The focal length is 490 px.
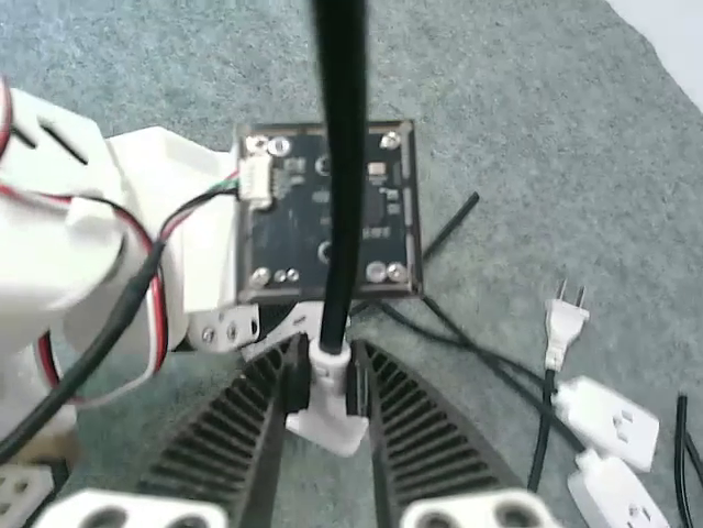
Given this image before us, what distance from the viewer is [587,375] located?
0.959ft

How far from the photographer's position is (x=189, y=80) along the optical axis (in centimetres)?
32.0

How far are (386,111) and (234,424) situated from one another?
0.285 meters

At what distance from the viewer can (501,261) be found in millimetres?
312

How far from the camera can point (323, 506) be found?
0.237 metres

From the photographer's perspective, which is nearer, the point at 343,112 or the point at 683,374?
the point at 343,112

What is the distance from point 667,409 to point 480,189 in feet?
0.571

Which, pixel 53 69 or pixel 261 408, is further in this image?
pixel 53 69

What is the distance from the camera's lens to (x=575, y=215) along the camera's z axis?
1.115ft

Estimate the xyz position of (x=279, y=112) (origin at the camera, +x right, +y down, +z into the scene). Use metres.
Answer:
(-0.054, -0.099, 0.323)

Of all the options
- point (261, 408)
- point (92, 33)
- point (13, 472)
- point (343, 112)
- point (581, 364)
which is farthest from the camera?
point (92, 33)

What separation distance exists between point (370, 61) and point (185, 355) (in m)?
0.241

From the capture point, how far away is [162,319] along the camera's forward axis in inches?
5.13

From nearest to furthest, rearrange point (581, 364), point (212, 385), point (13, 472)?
point (13, 472), point (212, 385), point (581, 364)

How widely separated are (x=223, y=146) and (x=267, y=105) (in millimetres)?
44

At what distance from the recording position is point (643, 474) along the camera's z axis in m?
0.275

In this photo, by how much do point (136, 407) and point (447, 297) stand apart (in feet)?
0.573

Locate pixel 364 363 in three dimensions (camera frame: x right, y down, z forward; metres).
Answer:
(0.000, 0.023, 0.117)

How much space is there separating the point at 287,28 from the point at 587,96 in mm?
235

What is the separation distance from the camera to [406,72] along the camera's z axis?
0.361 m

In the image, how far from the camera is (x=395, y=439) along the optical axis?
0.305ft

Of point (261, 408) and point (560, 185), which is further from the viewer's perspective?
point (560, 185)

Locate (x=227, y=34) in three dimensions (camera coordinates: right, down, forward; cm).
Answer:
(-9.2, -15.7, 34.1)
